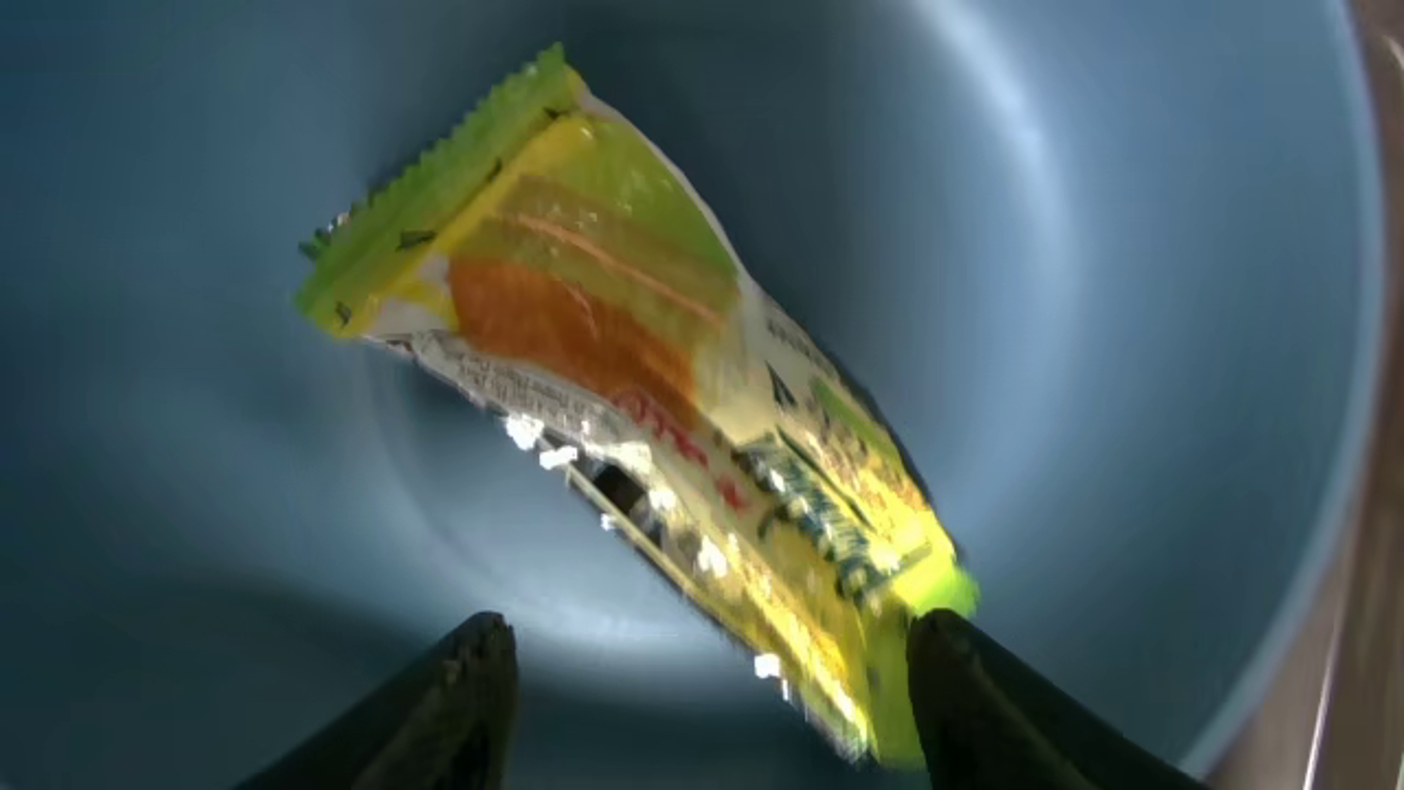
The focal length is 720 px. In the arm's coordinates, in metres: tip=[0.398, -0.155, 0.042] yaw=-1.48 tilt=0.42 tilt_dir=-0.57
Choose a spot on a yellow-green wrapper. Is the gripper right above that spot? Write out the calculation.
Yellow-green wrapper: at (657, 418)
Going straight down, the gripper lands at: (639, 538)
Gap right in the image ≈ -0.001 m
Gap up in the image ≈ 0.028 m
Image right, in the arm's axes = (cos(yaw), sin(yaw)) = (cos(-1.48), sin(-1.48)) = (0.091, -0.996)
Image up, in the arm's axes = (-sin(yaw), cos(yaw)) = (0.996, 0.091)
Move = gap right * image right + gap up * image up = -0.001 * (0.091, -0.996) + 0.028 * (0.996, 0.091) = (0.028, 0.004) m
New position = tip + move = (0.398, -0.155) + (0.028, 0.004) = (0.426, -0.151) m
Distance to move = sqrt(0.028^2 + 0.004^2) = 0.028 m
Lined up (within 0.02 m)? 0.028 >= 0.02, so no
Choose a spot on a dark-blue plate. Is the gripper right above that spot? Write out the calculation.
Dark-blue plate: at (1141, 262)
Going straight down, the gripper lands at: (639, 538)
Gap right in the image ≈ 0.088 m
Gap up in the image ≈ 0.054 m
Image right, in the arm's axes = (cos(yaw), sin(yaw)) = (cos(-1.48), sin(-1.48)) = (0.091, -0.996)
Image up, in the arm's axes = (-sin(yaw), cos(yaw)) = (0.996, 0.091)
Move = gap right * image right + gap up * image up = 0.088 * (0.091, -0.996) + 0.054 * (0.996, 0.091) = (0.062, -0.083) m
New position = tip + move = (0.398, -0.155) + (0.062, -0.083) = (0.460, -0.238) m
Distance to move = sqrt(0.062^2 + (-0.083)^2) = 0.104 m
Lined up (within 0.02 m)? 0.104 >= 0.02, so no
